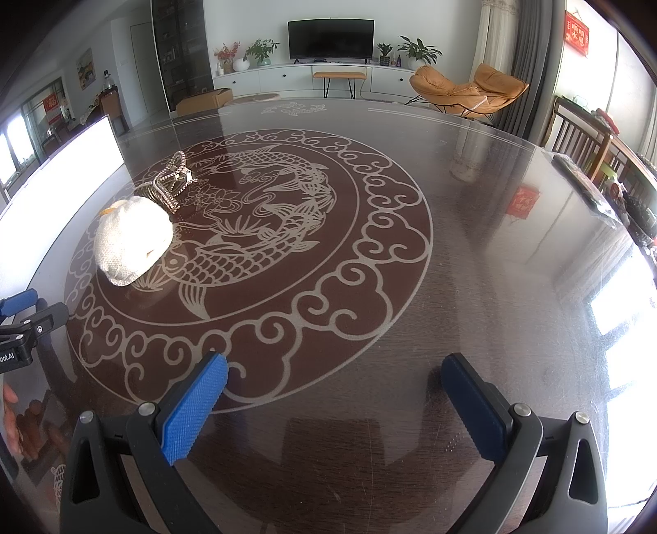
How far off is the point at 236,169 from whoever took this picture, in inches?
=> Relative to the camera, the point at 236,169 sits at a depth of 9.0in.
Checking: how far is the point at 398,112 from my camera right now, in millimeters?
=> Seen from the camera, the point at 398,112 lies at a depth of 370mm.
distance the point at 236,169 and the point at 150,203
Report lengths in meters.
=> A straight line from the point at 236,169 to the point at 150,203 would be 0.108m long.
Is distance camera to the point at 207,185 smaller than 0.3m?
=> Yes
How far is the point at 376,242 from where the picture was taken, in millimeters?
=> The camera sees the point at 376,242 at a depth of 163mm.
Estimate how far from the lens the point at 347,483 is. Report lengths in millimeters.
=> The point at 347,483 appears at a camera distance of 82mm.
